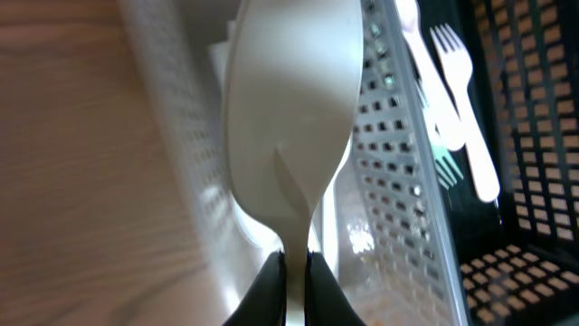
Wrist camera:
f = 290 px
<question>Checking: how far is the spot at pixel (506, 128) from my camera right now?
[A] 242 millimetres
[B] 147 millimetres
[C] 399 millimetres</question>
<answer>[A] 242 millimetres</answer>
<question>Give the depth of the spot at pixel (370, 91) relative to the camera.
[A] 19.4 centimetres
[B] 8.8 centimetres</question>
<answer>[A] 19.4 centimetres</answer>
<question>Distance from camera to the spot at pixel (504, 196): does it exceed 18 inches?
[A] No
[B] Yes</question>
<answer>[A] No</answer>
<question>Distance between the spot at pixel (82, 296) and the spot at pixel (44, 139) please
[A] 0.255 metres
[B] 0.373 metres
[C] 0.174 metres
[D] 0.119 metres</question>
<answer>[D] 0.119 metres</answer>
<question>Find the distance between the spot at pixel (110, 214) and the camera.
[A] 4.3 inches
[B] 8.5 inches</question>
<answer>[B] 8.5 inches</answer>
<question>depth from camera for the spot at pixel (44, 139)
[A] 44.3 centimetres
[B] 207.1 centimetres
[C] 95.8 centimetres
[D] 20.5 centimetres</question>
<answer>[D] 20.5 centimetres</answer>
